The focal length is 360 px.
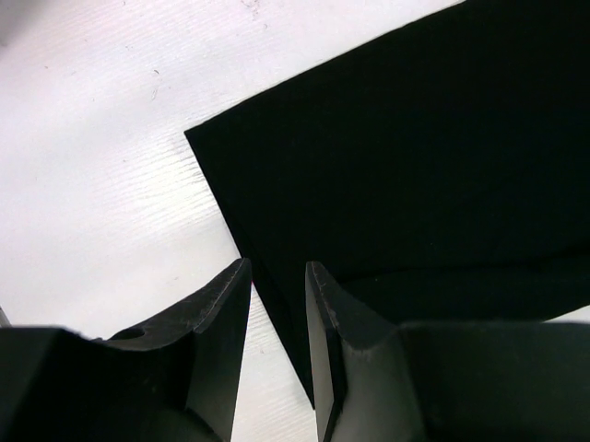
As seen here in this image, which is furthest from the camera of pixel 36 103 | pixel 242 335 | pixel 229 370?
pixel 36 103

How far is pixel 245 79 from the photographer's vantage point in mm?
281

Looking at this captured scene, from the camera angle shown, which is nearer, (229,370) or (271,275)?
(229,370)

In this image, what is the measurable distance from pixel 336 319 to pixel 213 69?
25.2cm

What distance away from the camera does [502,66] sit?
290 mm

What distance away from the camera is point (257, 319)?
30.7 centimetres

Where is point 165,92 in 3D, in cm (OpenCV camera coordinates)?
(-9.8, -10.5, 27.9)

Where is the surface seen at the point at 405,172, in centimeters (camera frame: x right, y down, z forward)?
(9.3, -4.5, 29.5)

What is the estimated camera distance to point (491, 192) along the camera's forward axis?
30.3cm

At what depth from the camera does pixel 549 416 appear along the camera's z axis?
30 mm

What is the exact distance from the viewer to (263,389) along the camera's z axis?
1.034 feet

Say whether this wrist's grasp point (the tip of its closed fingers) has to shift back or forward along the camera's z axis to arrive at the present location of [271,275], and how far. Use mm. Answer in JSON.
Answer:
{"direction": "forward", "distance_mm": 151}

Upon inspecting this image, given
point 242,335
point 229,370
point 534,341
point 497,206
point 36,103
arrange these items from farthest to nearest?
point 497,206 → point 36,103 → point 242,335 → point 229,370 → point 534,341

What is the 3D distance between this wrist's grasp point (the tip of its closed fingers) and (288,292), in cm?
15.8

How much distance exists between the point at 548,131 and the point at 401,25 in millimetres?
152

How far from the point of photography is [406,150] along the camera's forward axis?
0.293m

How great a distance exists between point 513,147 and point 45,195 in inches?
15.13

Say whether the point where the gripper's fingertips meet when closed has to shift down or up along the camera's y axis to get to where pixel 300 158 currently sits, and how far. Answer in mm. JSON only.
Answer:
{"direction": "up", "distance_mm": 72}

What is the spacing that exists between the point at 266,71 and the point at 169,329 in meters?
0.250

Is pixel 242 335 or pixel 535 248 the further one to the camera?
pixel 535 248

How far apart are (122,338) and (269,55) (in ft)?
0.863

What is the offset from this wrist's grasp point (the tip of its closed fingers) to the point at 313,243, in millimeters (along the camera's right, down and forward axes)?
(24, -3, 149)

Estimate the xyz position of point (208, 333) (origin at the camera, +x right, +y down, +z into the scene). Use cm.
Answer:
(-1.8, 2.3, 7.7)

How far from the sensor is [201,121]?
0.929 feet

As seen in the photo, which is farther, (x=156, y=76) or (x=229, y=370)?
(x=156, y=76)

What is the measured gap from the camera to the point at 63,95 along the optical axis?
0.274 m

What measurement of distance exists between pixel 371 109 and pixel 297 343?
0.670 ft
